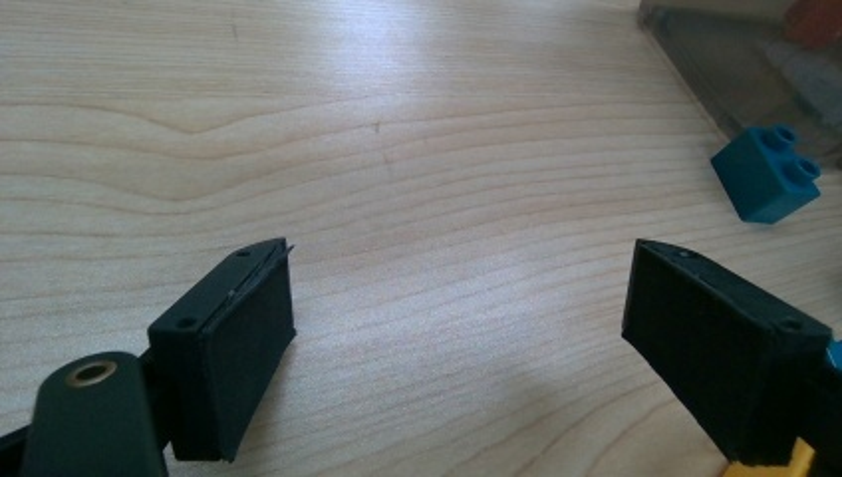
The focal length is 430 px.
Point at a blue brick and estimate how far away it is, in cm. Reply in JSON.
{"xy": [767, 175], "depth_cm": 15.5}
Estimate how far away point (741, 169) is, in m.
0.17
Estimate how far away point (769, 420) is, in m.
0.06
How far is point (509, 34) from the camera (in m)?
0.20
